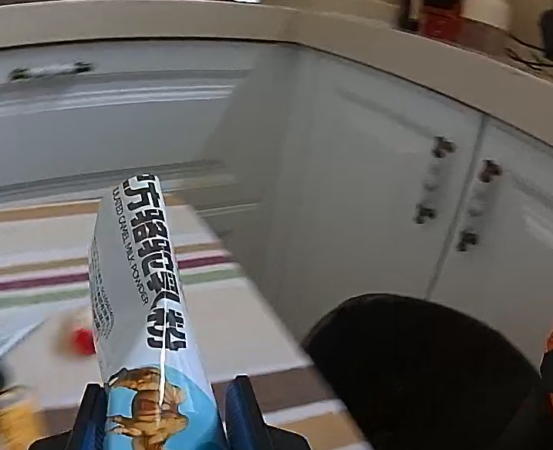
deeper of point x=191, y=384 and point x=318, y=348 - Point x=318, y=348
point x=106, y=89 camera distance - 67 cm
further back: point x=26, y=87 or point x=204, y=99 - Point x=204, y=99
